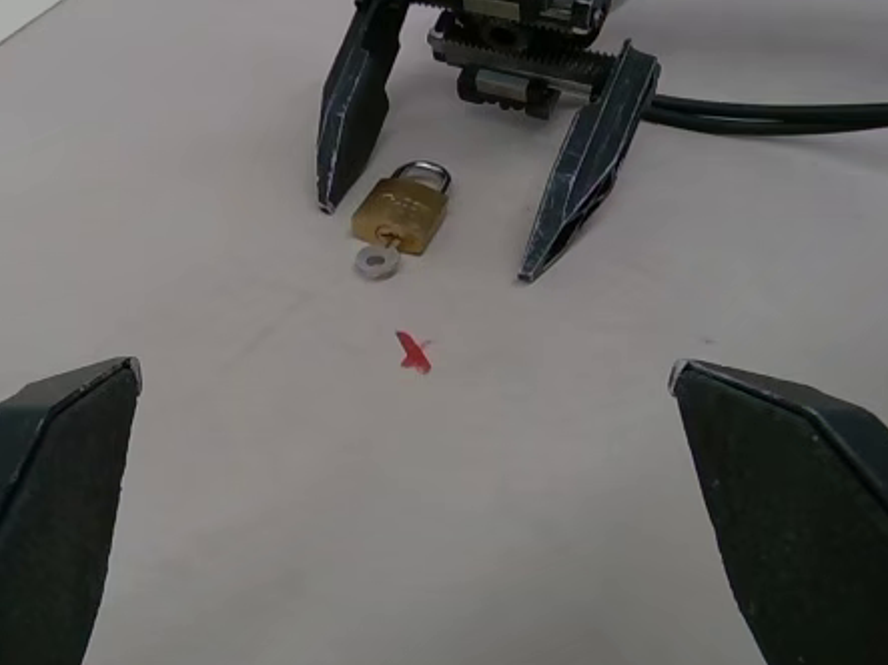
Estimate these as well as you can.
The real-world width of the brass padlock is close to 24 millimeters.
